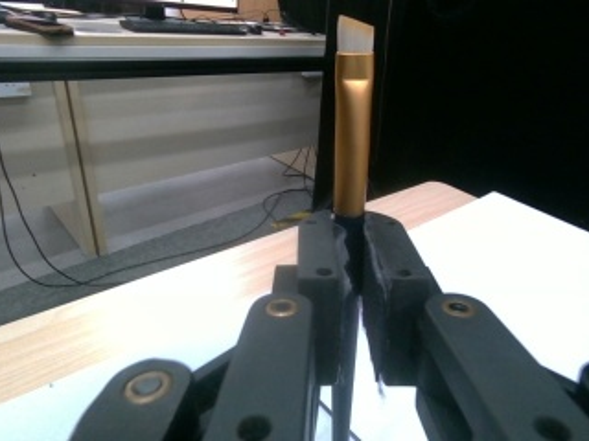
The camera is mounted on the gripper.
straight-line distance the spot at (435,116) to the gold brush seen at (352,129) - 1.5 meters.
the gold brush seen at (352,129) distance from viewpoint - 0.1 meters.
the spot at (466,254) vs the spot at (435,116) closest - The spot at (466,254).
